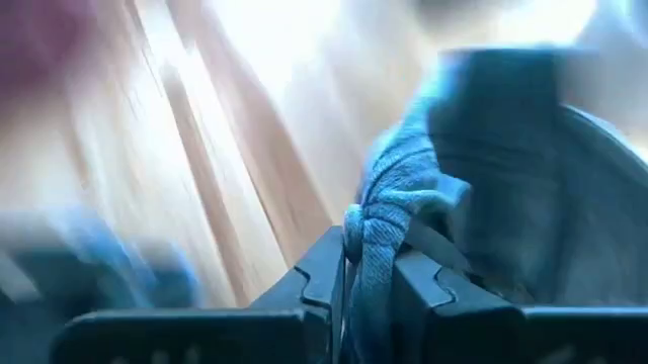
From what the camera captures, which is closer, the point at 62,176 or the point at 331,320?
the point at 331,320

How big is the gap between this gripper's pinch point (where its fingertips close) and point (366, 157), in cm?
15.0

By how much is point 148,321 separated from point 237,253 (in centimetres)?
21.8

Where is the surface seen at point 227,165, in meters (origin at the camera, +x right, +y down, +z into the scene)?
(-0.083, -0.015, 0.269)

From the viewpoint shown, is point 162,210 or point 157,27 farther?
point 157,27

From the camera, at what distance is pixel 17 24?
0.931ft

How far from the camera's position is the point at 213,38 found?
0.32m

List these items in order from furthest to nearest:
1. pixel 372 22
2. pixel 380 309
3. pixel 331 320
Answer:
pixel 372 22 > pixel 380 309 > pixel 331 320

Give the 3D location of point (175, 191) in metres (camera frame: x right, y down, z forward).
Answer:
(-0.126, 0.007, 0.268)

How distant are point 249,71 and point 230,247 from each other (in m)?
0.16

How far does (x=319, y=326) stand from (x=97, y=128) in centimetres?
34.3

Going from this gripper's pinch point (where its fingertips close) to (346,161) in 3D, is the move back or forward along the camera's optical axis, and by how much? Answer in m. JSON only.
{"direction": "forward", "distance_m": 0.146}

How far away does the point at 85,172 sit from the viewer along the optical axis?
28.8 centimetres

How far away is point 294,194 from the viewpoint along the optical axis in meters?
0.25

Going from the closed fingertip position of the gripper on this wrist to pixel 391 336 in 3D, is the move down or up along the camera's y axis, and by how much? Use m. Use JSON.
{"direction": "down", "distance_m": 0.019}

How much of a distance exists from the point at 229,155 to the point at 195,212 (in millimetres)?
54

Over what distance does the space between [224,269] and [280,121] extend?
0.412 ft

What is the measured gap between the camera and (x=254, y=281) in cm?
23.4

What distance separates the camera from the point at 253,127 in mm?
277

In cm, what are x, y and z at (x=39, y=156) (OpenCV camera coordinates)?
(-26.9, -2.5, 30.2)

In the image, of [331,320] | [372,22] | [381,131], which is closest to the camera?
[331,320]

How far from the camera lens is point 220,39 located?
0.32 meters

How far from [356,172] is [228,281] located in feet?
0.41

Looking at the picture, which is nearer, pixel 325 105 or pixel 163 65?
pixel 325 105

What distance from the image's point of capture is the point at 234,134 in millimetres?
278

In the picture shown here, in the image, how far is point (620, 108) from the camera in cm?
23.0

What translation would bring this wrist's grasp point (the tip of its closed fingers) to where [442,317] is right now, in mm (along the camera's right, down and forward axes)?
(9, 4, -54)
